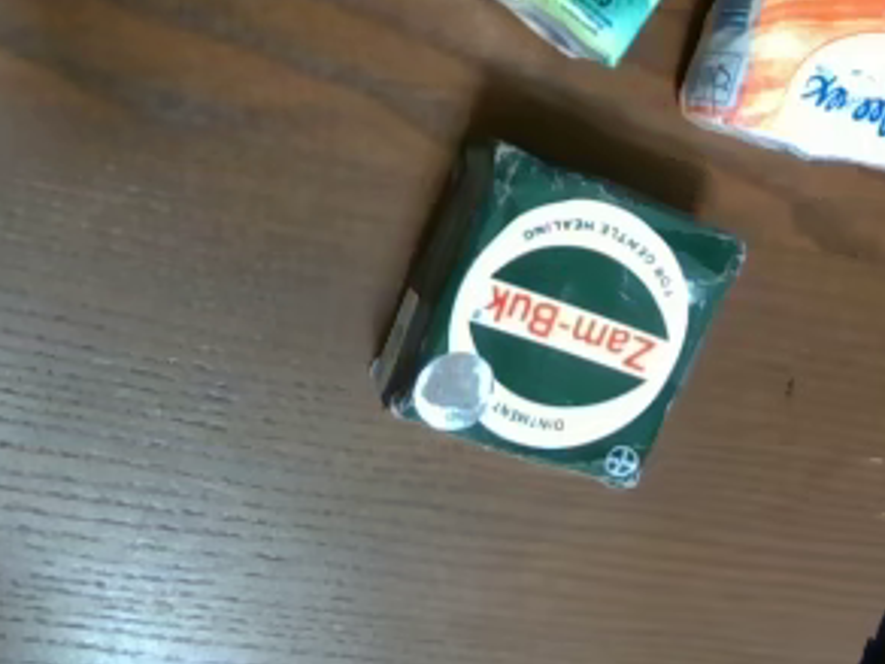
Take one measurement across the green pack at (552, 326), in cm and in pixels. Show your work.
True span ≈ 6.1 cm
Edge pixels: (503, 450), (608, 186)
Apparent span = √((608 - 503)² + (450 - 186)²) = 284 px
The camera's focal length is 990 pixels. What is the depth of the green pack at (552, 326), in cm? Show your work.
Depth = focal length · true span / apparent span = 990 · 6.1 / 284 = 21.3 cm
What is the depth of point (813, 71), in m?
0.206
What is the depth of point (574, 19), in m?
0.192
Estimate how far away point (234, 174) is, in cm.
21.2
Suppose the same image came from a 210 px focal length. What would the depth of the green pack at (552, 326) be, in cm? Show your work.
Depth = focal length · true span / apparent span = 210 · 6.1 / 284 = 4.5 cm
